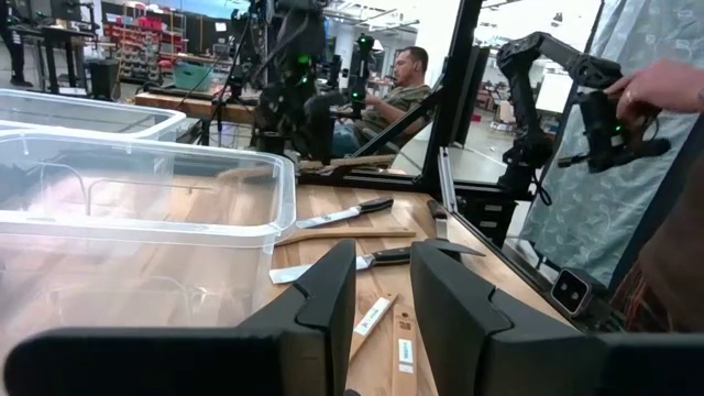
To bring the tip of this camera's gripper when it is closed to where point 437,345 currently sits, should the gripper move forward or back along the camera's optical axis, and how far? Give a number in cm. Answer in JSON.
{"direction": "back", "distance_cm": 2.6}

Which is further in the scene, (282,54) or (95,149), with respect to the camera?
(282,54)

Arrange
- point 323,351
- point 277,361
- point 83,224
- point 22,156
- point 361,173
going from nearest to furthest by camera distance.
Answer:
point 277,361 → point 323,351 → point 83,224 → point 22,156 → point 361,173

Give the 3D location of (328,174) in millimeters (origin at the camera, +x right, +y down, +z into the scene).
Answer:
(-64, -65, 865)

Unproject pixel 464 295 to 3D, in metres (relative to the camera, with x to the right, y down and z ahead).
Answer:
(0.022, 0.019, 0.071)

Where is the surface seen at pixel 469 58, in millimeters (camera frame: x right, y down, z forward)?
(253, -314, 783)

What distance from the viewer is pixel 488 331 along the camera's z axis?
0.06m

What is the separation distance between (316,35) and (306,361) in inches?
21.00

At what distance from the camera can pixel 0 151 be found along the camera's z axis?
0.30 meters

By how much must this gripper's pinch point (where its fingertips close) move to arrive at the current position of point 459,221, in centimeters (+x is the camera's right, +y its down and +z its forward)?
(21.8, 2.6, 66.9)

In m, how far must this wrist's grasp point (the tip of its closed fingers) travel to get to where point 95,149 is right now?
0.35

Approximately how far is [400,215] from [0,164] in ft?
2.02

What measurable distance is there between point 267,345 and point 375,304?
395 mm

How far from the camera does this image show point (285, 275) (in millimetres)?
443

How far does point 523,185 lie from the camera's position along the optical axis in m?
1.08

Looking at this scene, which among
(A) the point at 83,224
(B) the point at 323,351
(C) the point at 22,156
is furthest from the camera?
(C) the point at 22,156

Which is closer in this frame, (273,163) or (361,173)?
(273,163)

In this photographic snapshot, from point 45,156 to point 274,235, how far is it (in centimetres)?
27.5

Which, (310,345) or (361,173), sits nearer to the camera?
(310,345)

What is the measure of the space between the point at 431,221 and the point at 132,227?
0.63 m

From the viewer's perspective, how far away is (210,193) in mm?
354

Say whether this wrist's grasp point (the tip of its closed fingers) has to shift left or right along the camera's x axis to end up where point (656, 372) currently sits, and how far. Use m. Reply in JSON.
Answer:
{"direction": "right", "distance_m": 0.020}

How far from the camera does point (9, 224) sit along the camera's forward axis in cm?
17.9

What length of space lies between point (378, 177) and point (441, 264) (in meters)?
0.88

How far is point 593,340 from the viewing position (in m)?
0.04

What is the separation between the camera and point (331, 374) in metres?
0.06

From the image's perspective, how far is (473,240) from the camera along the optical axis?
693 mm
